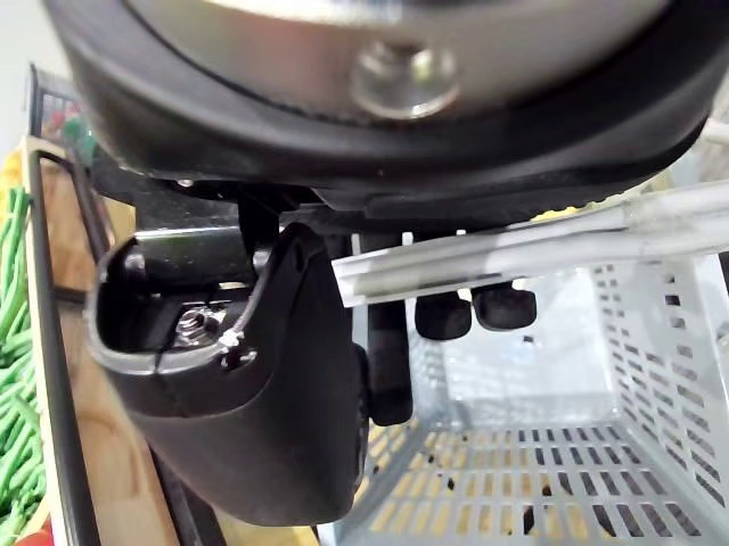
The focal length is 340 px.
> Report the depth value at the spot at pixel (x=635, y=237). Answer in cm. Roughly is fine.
about 9 cm
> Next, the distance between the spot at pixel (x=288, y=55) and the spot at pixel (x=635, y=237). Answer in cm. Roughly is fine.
about 9 cm
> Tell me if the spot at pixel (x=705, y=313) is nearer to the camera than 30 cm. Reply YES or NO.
YES
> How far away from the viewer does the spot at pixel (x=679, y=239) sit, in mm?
about 85 mm
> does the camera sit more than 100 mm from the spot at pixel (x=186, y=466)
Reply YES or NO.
NO
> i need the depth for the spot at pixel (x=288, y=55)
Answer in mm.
about 40 mm
